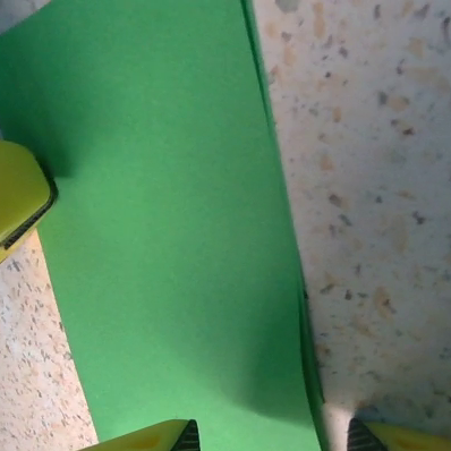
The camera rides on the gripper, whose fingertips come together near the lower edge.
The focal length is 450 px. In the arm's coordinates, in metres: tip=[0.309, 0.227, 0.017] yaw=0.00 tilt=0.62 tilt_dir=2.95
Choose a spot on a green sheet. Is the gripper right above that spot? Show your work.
Green sheet: at (134, 96)
Going straight down, the gripper lands at: (299, 418)
Error right in the picture ≈ -0.042 m
Error up in the picture ≈ 0.069 m
Picture right, in the arm's axes = (cos(yaw), sin(yaw)) = (cos(0.00), sin(0.00)) = (1.000, 0.000)
Picture up, in the arm's axes = (-sin(yaw), cos(yaw)) = (0.000, 1.000)
Move = error right * picture right + error up * picture up = -0.042 * (1.000, 0.000) + 0.069 * (0.000, 1.000) = (-0.042, 0.069) m
Target = tip + move = (0.309, 0.227) + (-0.042, 0.069) = (0.267, 0.296) m
Length of the move = sqrt((-0.042)^2 + 0.069^2) = 0.081 m
Lined up (within 0.02 m)? 0.081 >= 0.02, so no
